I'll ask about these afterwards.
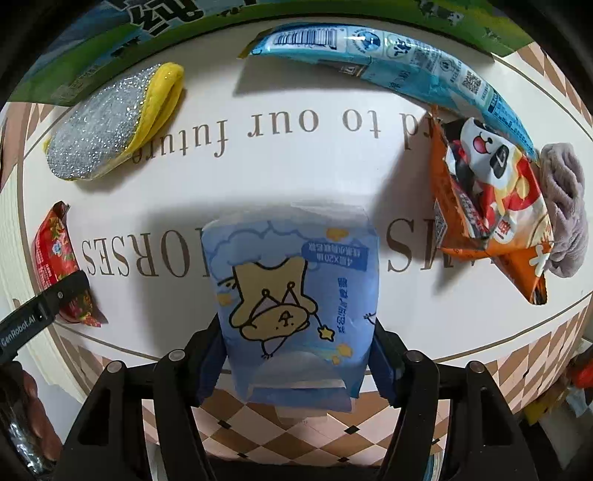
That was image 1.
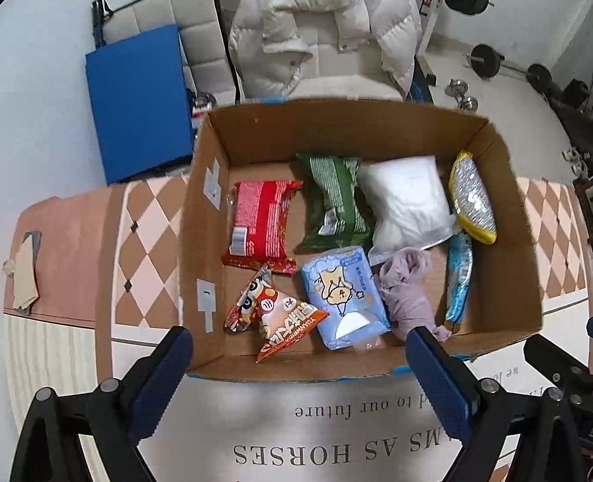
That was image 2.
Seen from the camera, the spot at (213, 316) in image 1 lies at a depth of 5.6 inches.
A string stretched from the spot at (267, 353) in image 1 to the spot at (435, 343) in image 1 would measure 5.2 inches.
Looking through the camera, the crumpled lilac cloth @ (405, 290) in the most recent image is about 9.7 inches away.
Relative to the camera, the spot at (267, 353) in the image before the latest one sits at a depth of 3.4 inches.
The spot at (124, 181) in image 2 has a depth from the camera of 26.7 inches.
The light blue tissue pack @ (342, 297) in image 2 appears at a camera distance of 10.6 inches.
